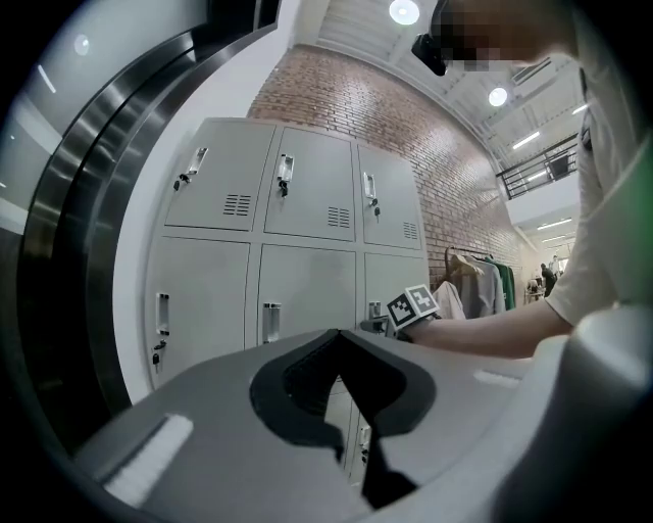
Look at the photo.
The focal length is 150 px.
The range from the camera to point column 271, row 378 is 51 mm.
Point column 256, row 378 has a depth from the camera of 50 mm.
The estimated distance from point column 256, row 378 to point column 271, row 378 is 6 mm.
The depth of point column 302, row 362 is 68 mm.
